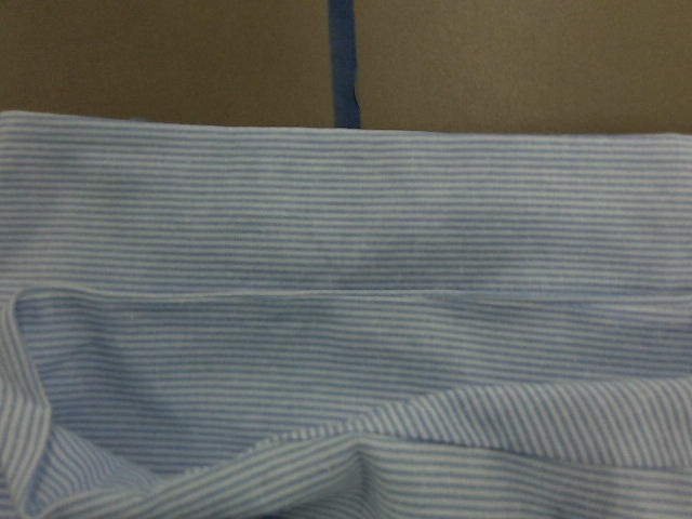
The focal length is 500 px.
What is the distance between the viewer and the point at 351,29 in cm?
18.7

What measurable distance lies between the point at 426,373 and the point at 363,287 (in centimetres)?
3.5

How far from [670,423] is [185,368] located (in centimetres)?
14.4

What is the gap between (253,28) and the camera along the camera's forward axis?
18.7cm

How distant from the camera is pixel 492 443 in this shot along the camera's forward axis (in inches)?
5.49

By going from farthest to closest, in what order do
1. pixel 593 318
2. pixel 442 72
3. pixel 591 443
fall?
pixel 442 72
pixel 593 318
pixel 591 443

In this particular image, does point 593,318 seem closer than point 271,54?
Yes

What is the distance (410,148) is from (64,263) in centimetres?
12.3

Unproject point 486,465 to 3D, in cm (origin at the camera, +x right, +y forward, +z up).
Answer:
(3.8, 13.8, -5.7)

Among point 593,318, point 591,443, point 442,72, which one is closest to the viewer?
point 591,443

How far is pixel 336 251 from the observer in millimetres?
168

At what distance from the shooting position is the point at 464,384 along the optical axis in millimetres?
163

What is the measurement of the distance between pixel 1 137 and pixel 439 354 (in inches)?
6.45

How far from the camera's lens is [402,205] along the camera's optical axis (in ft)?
0.552

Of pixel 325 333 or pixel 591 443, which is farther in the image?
pixel 325 333

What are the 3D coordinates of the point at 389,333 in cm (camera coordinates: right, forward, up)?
(1.4, 16.6, -2.5)

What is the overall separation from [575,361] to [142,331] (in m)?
0.142

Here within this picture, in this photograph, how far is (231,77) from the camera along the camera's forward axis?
185 millimetres

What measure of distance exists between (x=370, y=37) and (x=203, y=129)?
0.233ft

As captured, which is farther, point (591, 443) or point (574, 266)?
point (574, 266)

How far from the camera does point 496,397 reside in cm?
14.2

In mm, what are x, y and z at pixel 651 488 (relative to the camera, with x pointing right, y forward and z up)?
(83, 135, -63)

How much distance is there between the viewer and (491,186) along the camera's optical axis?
168mm
